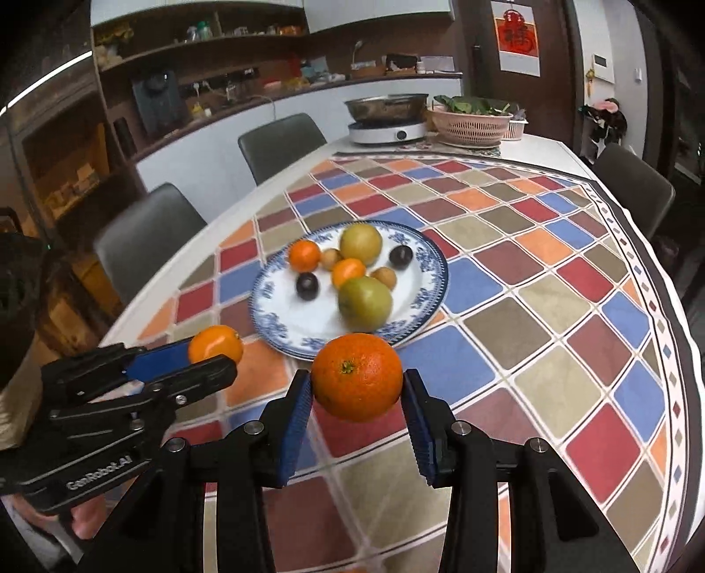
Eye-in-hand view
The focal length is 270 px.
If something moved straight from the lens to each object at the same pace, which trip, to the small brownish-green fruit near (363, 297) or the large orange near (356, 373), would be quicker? the large orange
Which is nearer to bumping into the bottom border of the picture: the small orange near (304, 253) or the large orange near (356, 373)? the large orange
